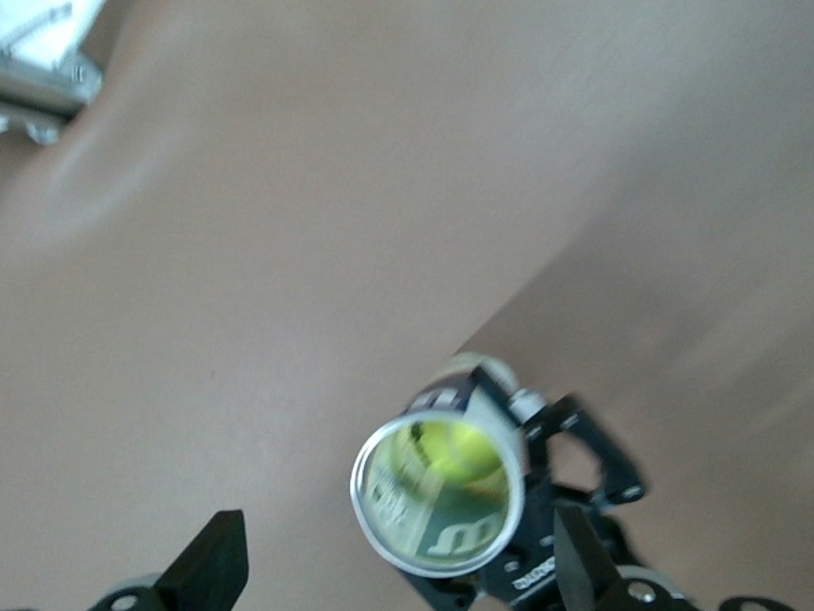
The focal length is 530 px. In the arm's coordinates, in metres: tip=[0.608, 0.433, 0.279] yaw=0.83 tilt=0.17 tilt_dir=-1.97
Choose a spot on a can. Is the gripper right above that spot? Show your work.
Can: pixel (436, 498)
Where the gripper would land: (448, 401)
Error right in the image ≈ -0.009 m
Error up in the image ≈ -0.060 m
Image right, in the arm's axes = (cos(yaw), sin(yaw)) = (cos(0.83), sin(0.83)) = (0.675, 0.738)
Image up, in the arm's axes = (-sin(yaw), cos(yaw)) = (-0.738, 0.675)
Move = error right * image right + error up * image up = -0.009 * (0.675, 0.738) + (-0.060) * (-0.738, 0.675) = (0.038, -0.047) m
Goal = tip + move = (0.608, 0.433) + (0.038, -0.047) = (0.646, 0.386) m
Distance to move = sqrt(0.038^2 + (-0.047)^2) = 0.060 m
Lined up (within 0.02 m)? 0.060 >= 0.02, so no
